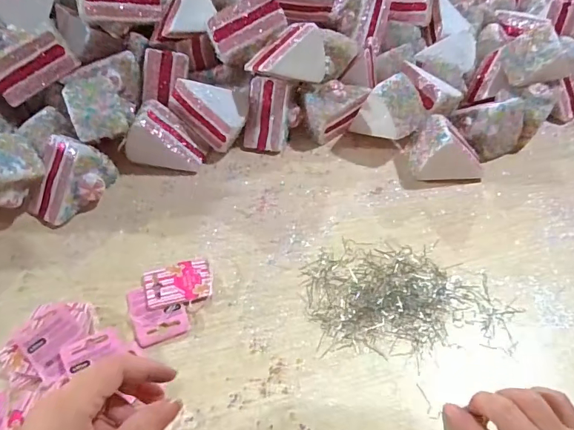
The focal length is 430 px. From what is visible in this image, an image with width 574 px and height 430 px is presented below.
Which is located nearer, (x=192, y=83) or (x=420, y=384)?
(x=420, y=384)

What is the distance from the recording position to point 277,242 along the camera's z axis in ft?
1.479

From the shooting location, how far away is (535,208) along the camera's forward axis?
0.490 metres

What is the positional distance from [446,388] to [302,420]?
0.412 feet

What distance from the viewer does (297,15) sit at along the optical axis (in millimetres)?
603

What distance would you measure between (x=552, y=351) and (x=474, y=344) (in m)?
0.069

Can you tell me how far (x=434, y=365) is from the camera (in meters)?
0.376

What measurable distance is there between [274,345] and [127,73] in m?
0.351

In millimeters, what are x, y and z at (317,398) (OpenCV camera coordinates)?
(25, 152, 356)

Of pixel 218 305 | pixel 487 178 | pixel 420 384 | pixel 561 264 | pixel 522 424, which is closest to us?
pixel 522 424

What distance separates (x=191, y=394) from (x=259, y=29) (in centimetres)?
39.3

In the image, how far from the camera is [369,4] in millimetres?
600

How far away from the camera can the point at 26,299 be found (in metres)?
0.397

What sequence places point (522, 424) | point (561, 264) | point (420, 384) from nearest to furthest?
1. point (522, 424)
2. point (420, 384)
3. point (561, 264)

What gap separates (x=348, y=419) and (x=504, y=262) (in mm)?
233

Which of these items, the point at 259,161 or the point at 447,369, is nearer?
the point at 447,369

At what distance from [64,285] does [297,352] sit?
229 millimetres

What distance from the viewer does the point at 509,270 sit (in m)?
0.439

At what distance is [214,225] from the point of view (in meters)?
0.460

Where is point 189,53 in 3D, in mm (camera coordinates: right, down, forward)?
(-120, -199, 526)

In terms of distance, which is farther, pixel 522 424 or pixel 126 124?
pixel 126 124

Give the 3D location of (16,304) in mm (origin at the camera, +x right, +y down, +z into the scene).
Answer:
(-248, 82, 394)

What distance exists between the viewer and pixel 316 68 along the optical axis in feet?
1.684
